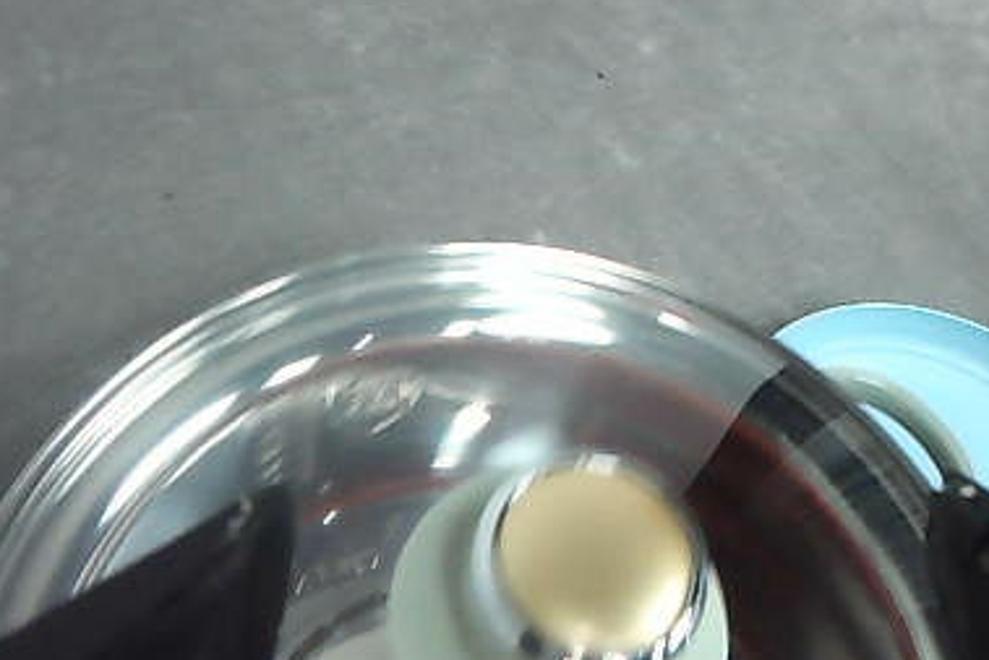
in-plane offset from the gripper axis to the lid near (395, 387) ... 6.1cm to the left; 7.2cm down
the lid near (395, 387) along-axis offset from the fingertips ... 18.2cm
